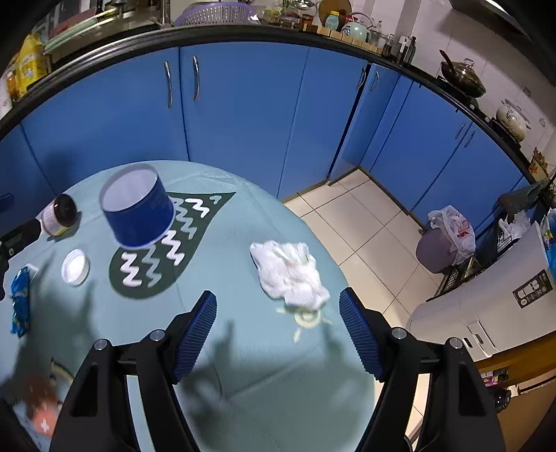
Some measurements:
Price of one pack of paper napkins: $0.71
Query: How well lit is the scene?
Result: Bright and well lit
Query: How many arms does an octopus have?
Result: Eight arms
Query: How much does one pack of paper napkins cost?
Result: One pack of paper napkins costs $0.71.
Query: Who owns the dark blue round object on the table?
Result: I can't tell from the photo who owns it.
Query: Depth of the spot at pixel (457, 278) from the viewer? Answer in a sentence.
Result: Measured from the camera, the spot at pixel (457, 278) is 82.8 centimetres away.
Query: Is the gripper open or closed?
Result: The gripper is open, with its two black fingers spread apart.
